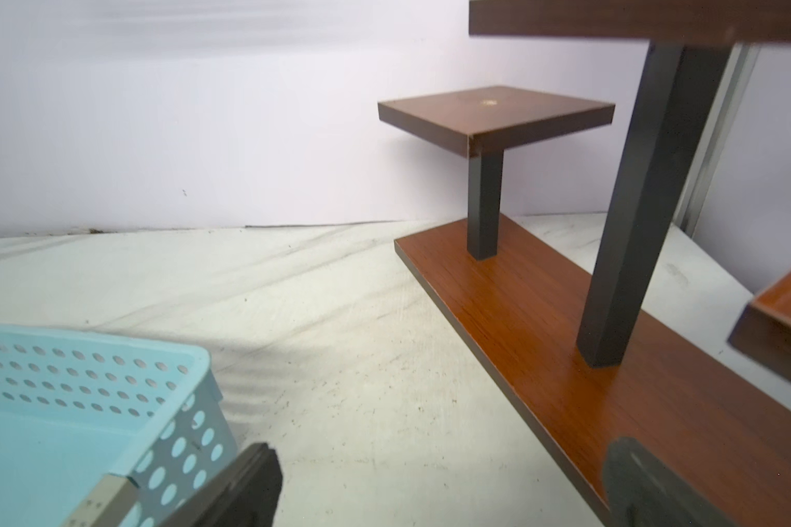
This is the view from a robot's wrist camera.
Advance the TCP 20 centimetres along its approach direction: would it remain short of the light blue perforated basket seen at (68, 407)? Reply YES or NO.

NO

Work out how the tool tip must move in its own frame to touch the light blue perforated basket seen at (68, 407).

left 26.1 centimetres; down 10.9 centimetres; forward 11.1 centimetres

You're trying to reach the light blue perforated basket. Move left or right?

left

